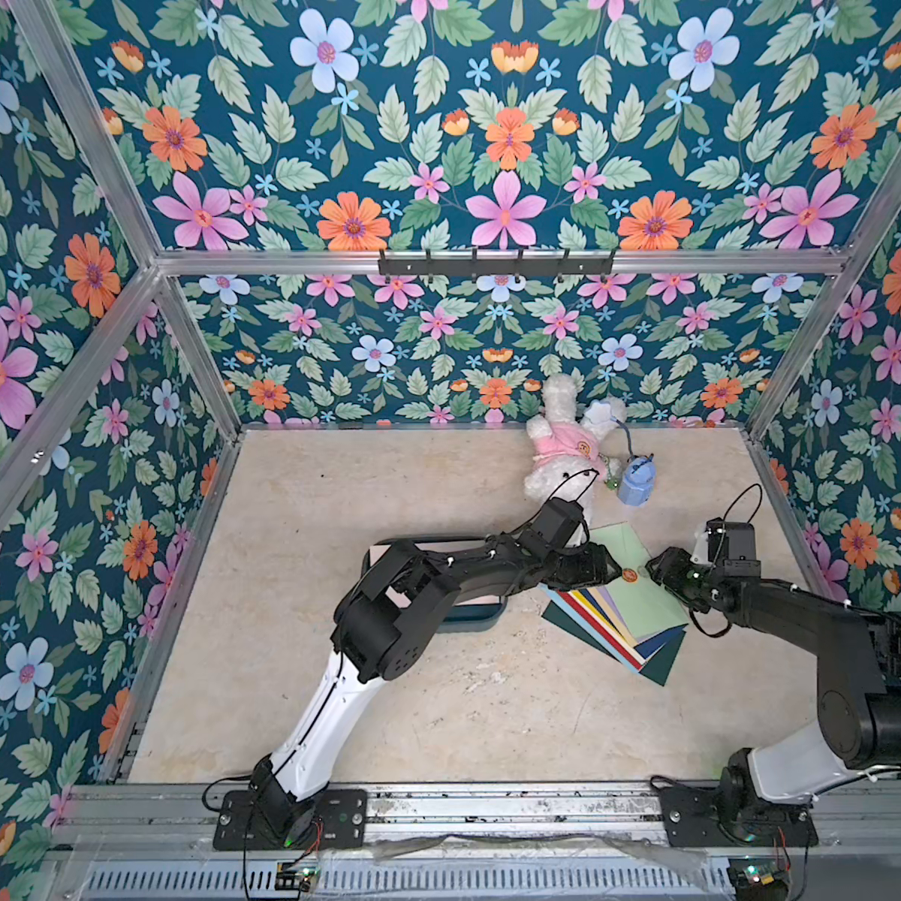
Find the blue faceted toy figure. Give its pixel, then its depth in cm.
(640, 472), 103.4 cm
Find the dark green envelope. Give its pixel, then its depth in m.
(658, 671), 0.887 m
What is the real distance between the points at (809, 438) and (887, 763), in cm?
77.5
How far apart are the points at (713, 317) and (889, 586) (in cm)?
55.5
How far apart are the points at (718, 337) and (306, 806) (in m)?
1.053
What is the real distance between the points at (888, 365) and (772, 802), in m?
0.690
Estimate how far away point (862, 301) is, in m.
0.949
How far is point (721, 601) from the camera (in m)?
0.713
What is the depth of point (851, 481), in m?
0.974
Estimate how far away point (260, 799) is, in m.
0.659
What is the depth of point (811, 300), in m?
1.023
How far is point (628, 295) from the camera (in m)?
1.023
